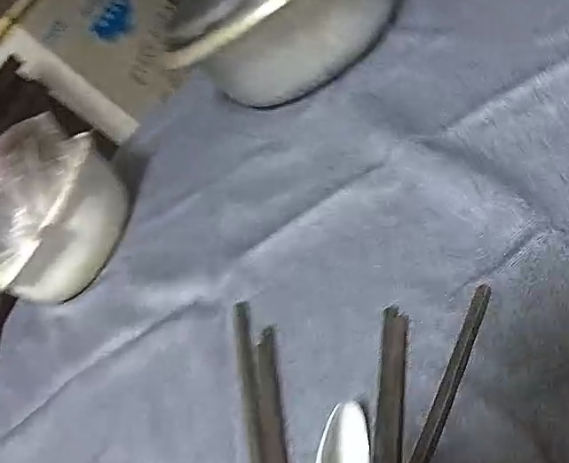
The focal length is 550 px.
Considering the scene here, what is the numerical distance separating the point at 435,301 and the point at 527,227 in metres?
0.058

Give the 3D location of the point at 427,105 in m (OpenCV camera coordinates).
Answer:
(0.089, -0.085, 0.342)

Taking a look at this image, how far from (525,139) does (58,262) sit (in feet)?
1.332

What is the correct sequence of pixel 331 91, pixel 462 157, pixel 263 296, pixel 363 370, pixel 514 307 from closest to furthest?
1. pixel 514 307
2. pixel 363 370
3. pixel 462 157
4. pixel 263 296
5. pixel 331 91

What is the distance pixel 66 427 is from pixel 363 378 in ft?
0.945

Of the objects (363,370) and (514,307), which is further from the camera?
(363,370)

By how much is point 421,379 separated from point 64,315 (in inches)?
16.07

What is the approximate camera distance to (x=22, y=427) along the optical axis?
1.526 feet

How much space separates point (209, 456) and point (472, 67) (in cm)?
29.3

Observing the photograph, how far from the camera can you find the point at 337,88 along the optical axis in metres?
0.425

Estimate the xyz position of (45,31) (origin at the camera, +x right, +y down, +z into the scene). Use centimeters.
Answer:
(-79.0, -69.5, 160.8)

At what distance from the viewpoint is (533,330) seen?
210 millimetres

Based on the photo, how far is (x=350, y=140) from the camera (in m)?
0.371

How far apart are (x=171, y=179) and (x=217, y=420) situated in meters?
0.282

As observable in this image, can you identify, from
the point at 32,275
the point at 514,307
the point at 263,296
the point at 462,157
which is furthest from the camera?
the point at 32,275

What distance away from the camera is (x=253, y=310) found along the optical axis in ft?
1.092

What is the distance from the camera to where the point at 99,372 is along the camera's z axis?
1.367ft

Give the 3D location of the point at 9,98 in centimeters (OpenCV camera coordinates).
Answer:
(-47.7, -25.4, 84.9)

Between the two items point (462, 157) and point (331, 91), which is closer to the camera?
point (462, 157)

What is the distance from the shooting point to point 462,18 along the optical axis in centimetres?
38.5

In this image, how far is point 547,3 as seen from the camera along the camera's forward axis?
33.7 centimetres

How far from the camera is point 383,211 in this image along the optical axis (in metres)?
0.309

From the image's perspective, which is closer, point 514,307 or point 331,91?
point 514,307
